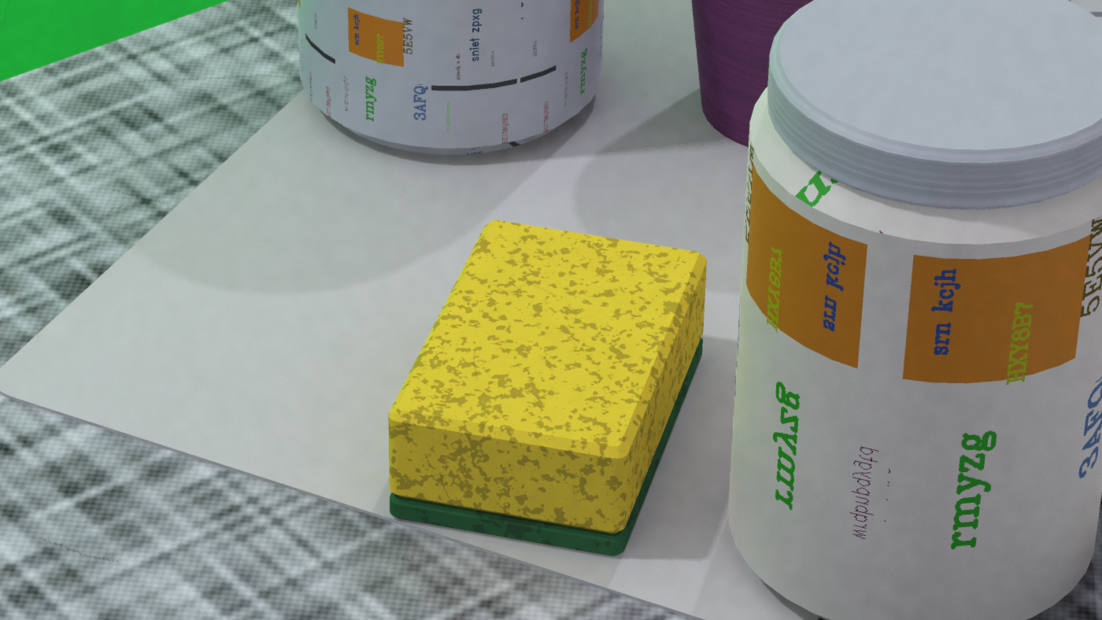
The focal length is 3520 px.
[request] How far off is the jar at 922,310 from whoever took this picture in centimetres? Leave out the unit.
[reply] 75.2
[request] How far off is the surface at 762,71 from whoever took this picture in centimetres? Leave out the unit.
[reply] 96.7
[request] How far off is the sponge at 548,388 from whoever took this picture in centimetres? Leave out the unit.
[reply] 83.6
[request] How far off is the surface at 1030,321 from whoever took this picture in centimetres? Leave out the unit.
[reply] 75.6
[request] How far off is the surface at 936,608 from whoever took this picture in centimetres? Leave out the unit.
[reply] 79.8
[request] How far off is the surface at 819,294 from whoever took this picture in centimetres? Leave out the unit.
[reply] 76.2
